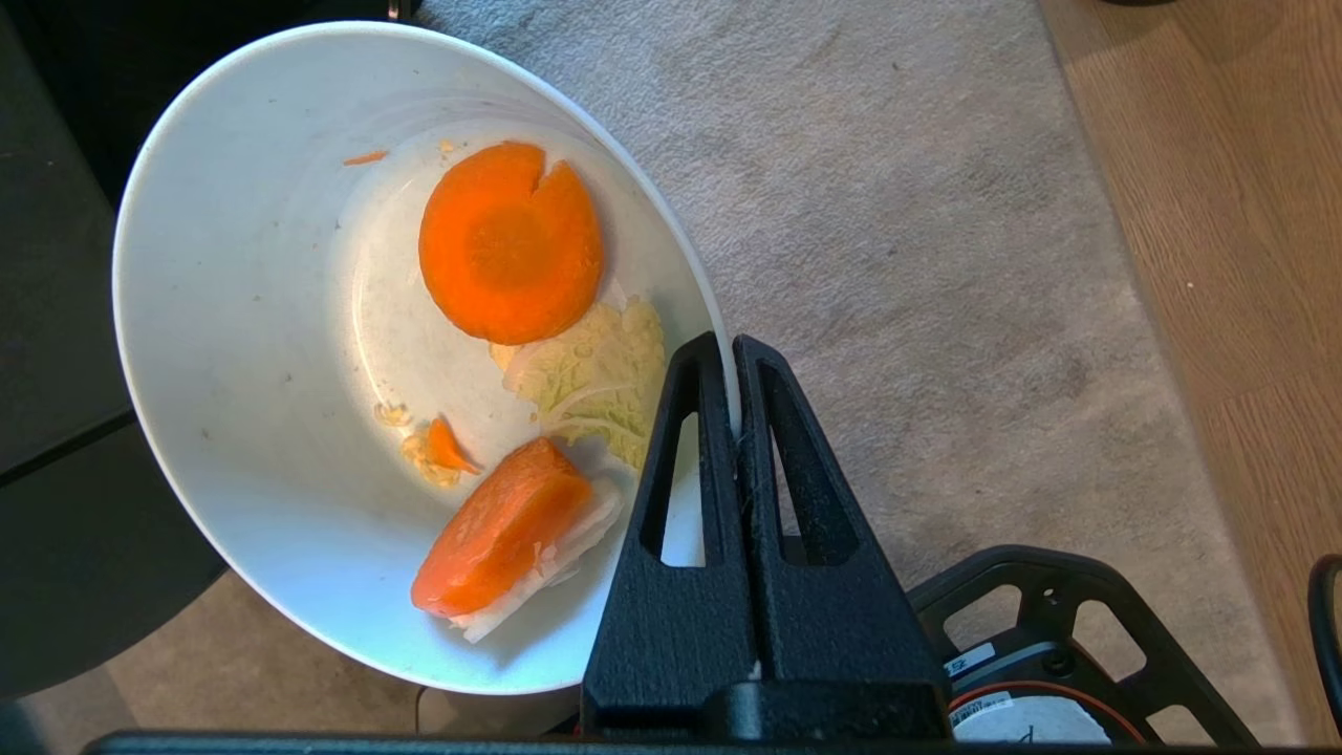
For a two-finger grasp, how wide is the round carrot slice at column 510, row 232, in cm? Roughly 3.9cm.
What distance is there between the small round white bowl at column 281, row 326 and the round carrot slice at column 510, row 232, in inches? That's roughly 2.3in.
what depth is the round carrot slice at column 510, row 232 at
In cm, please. 14.0cm from the camera.
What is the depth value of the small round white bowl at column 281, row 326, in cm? The camera is 14.9cm from the small round white bowl at column 281, row 326.
